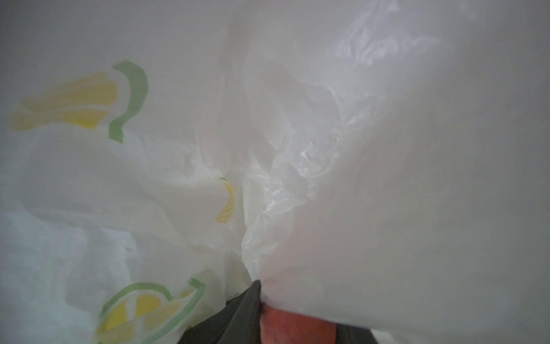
From the look of it, pixel (228, 328) is 6.3 centimetres from the camera.
